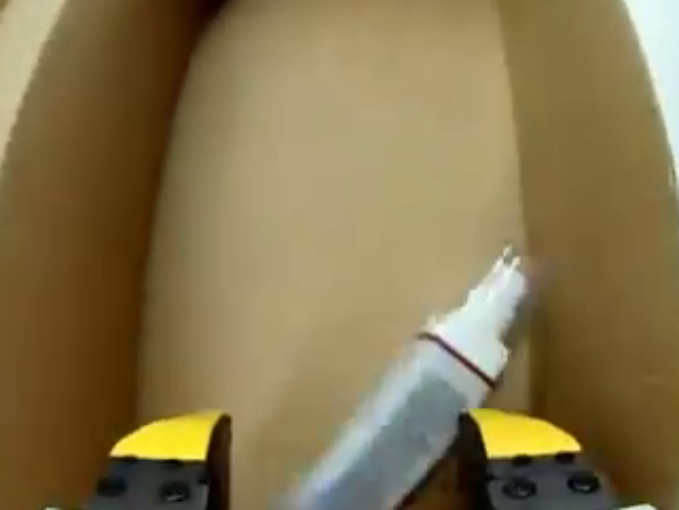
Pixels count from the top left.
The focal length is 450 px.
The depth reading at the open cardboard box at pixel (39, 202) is 9.6 cm.
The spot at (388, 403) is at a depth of 13.0 cm.
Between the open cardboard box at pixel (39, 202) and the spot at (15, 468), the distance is 6.9 cm.
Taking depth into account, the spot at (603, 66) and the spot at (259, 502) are 18.2 cm apart.
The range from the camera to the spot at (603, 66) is 10.3 cm.
